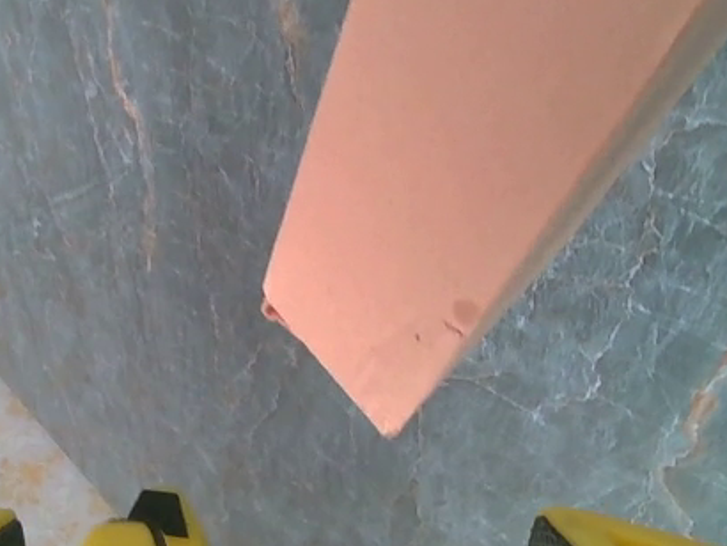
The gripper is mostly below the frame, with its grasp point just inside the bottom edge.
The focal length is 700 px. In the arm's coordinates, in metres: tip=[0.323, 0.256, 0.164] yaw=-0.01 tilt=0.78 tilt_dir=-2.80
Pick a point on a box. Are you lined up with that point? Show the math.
Box: at (495, 124)
Going straight down, the gripper lands at: (443, 369)
Gap right in the picture: about -0.002 m
Gap up in the picture: about 0.044 m
Picture right, in the arm's axes = (cos(yaw), sin(yaw)) = (cos(-0.01), sin(-0.01)) = (1.000, -0.010)
Picture up, in the arm's axes = (-sin(yaw), cos(yaw)) = (0.010, 1.000)
Move = gap right * picture right + gap up * picture up = -0.002 * (1.000, -0.010) + 0.044 * (0.010, 1.000) = (-0.002, 0.044) m
Goal = tip + move = (0.323, 0.256) + (-0.002, 0.044) = (0.321, 0.300) m
Distance to move = sqrt((-0.002)^2 + 0.044^2) = 0.044 m
Lined up (within 0.02 m)? 0.044 >= 0.02, so no
